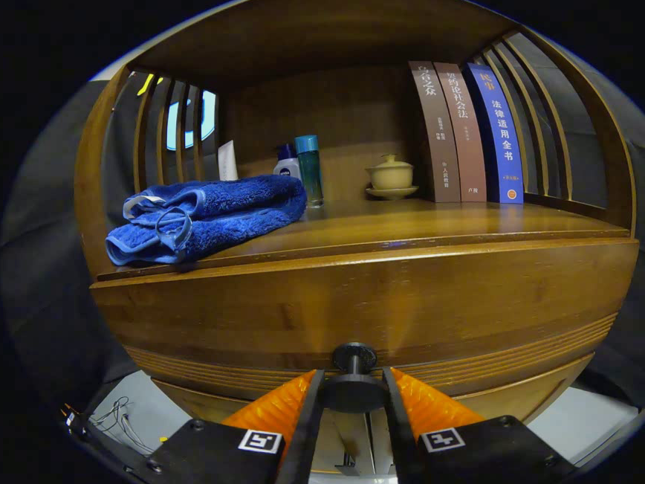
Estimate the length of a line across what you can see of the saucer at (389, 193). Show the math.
True size ~ 6.6 cm
Edges: (369, 194), (412, 192)
Size in pixels = sqrt((412 - 369)**2 + (194 - 192)**2) = 43 px
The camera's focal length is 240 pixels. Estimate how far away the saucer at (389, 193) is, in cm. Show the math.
Depth = focal length * true size / size in pixels = 240 * 6.6 / 43 = 36.8 cm
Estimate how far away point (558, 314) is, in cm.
12.2
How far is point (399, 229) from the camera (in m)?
0.15
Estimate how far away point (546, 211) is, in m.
0.19
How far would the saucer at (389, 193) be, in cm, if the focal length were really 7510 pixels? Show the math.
Depth = focal length * true size / size in pixels = 7510 * 6.6 / 43 = 1152.7 cm
